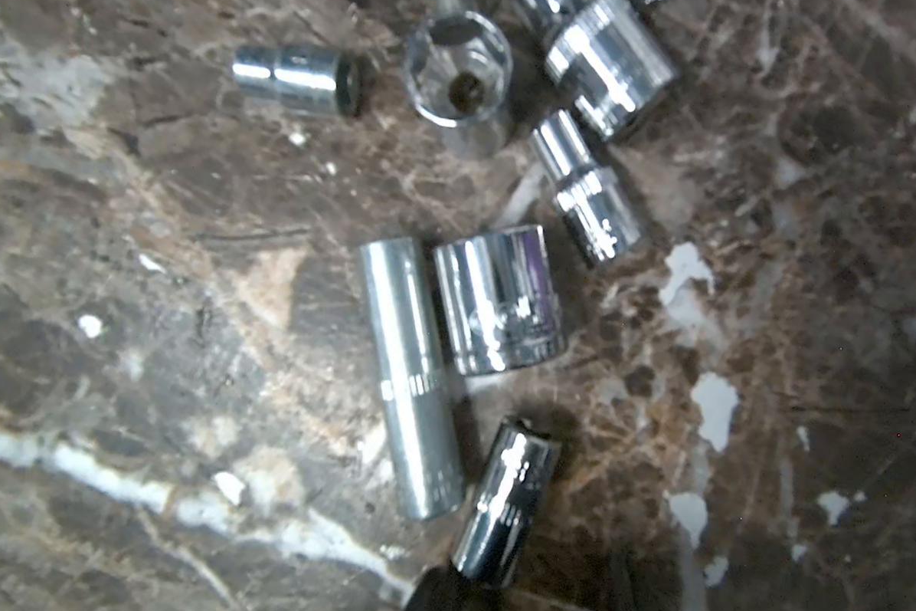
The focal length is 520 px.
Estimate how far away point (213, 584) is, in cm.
9.8
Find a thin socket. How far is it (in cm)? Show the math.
Position in the image: (399, 300)
Opposite edges: (380, 384), (444, 373)
Size in pixels = √((444 - 380)² + (384 - 373)²) = 65 px
True size ≈ 1.1 cm
Distance from the camera = focal length · true size / size in pixels = 520 · 1.1 / 65 = 8.8 cm
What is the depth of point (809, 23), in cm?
9.6
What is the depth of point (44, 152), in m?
0.099
